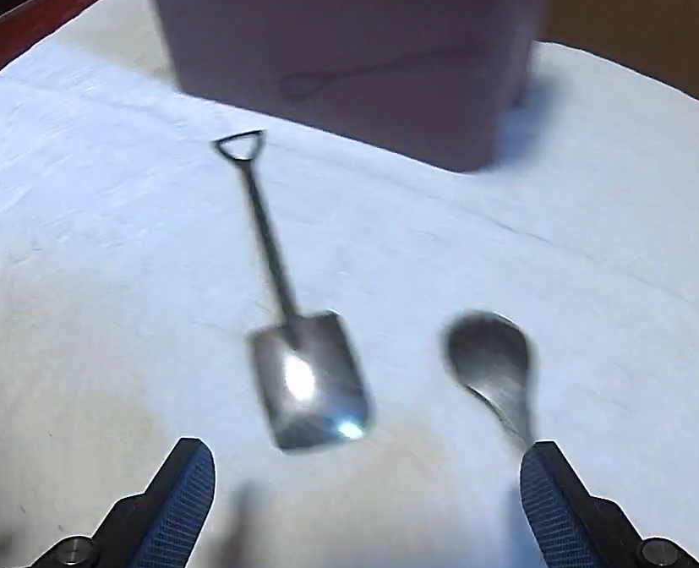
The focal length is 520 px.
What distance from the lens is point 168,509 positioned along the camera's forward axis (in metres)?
0.087

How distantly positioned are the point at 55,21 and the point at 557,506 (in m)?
2.100

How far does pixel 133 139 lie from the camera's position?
0.788ft

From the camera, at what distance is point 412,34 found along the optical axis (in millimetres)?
173

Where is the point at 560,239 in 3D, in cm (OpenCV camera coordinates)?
(8.3, -1.8, 19.3)

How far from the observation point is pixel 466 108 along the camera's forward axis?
18.9 cm

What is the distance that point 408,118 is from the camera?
206 mm

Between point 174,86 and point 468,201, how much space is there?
0.176 m

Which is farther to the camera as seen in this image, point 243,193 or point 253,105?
point 253,105

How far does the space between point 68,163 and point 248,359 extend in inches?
6.13

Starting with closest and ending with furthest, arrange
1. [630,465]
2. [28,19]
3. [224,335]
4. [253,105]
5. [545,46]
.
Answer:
1. [630,465]
2. [224,335]
3. [253,105]
4. [545,46]
5. [28,19]

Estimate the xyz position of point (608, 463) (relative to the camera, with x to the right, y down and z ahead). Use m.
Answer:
(0.081, 0.056, 0.142)

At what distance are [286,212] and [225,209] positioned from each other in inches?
1.02

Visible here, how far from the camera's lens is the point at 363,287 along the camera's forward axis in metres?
0.183

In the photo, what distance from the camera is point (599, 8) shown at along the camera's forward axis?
57.5cm

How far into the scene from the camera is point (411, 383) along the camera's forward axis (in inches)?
6.37

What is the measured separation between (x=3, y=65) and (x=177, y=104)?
1705mm

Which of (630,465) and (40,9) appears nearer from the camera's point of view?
(630,465)

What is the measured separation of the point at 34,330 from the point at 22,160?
12.1 cm

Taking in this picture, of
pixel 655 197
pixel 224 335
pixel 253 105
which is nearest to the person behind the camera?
pixel 224 335

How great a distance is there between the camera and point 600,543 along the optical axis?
0.072 meters

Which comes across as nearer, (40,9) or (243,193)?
(243,193)

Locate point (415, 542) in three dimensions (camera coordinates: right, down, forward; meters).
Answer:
(0.018, 0.073, 0.133)
